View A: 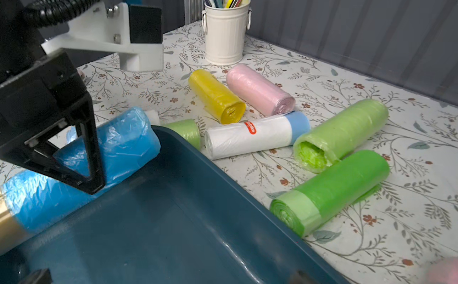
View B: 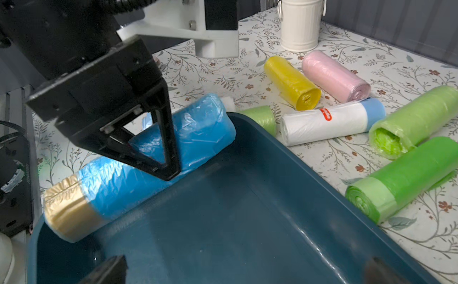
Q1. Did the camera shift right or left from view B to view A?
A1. right

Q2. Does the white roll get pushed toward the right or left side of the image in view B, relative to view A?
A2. right

